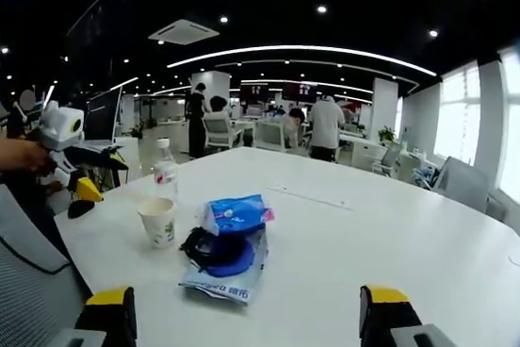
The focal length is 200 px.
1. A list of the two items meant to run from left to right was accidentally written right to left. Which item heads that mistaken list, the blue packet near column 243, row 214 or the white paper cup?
The blue packet.
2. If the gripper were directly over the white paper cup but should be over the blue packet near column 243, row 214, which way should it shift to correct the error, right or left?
Right.
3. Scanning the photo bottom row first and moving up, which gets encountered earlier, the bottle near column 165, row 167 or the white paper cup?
The white paper cup.
